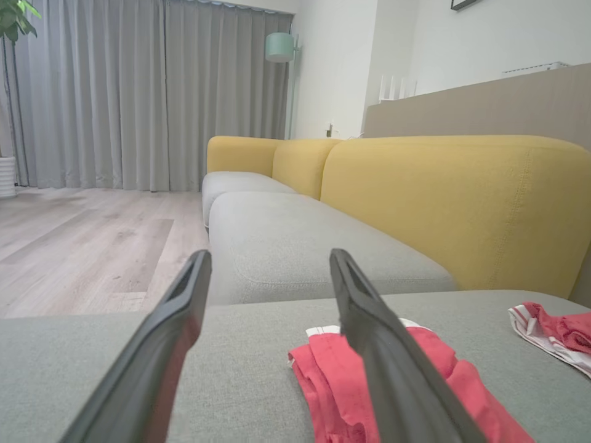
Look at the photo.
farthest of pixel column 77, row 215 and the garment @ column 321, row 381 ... pixel column 77, row 215
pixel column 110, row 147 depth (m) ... 3.15
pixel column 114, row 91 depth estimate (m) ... 3.06
